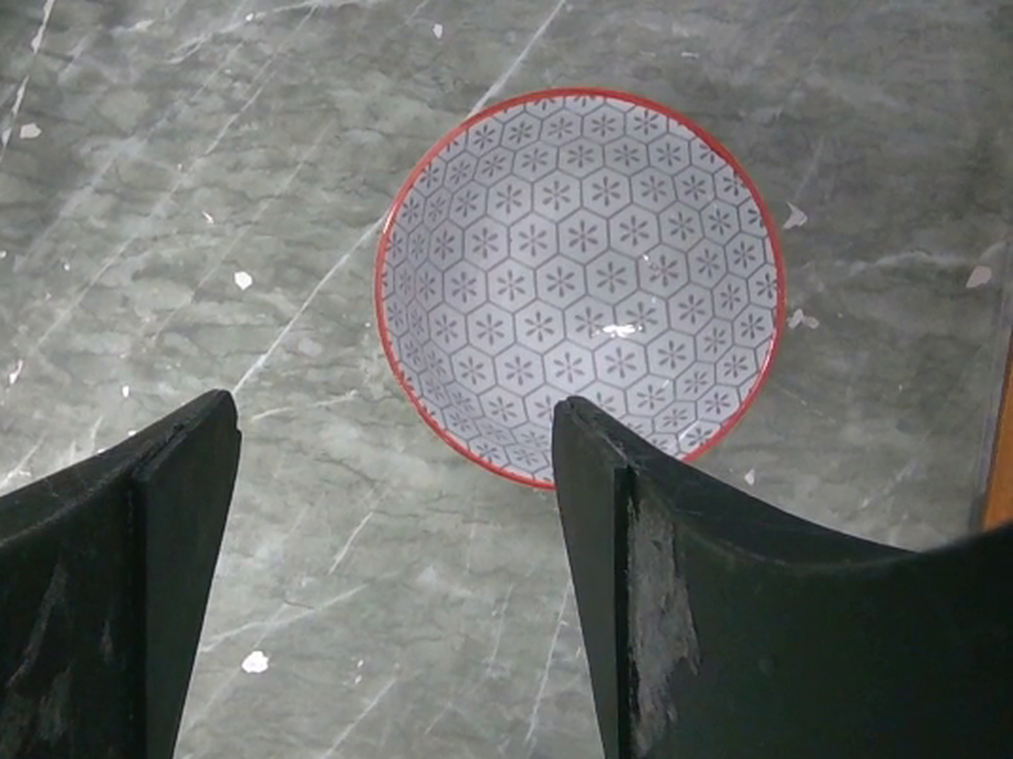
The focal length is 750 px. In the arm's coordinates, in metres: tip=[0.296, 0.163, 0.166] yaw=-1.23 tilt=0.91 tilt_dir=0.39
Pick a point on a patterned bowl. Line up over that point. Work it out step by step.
Patterned bowl: at (579, 244)
Going straight down, the gripper lands at: (426, 382)
Error right in the picture ≈ 0.048 m
Error up in the picture ≈ 0.042 m
Picture right, in the arm's axes = (cos(yaw), sin(yaw)) = (cos(-1.23), sin(-1.23)) = (0.334, -0.942)
Picture up, in the arm's axes = (-sin(yaw), cos(yaw)) = (0.942, 0.334)
Move = error right × picture right + error up × picture up = 0.048 × (0.334, -0.942) + 0.042 × (0.942, 0.334) = (0.056, -0.031) m
Target = tip + move = (0.296, 0.163) + (0.056, -0.031) = (0.352, 0.132) m
Length of the move = √(0.056² + (-0.031)²) = 0.064 m
Lined up already (within 0.02 m)? 0.064 ≥ 0.02, so no
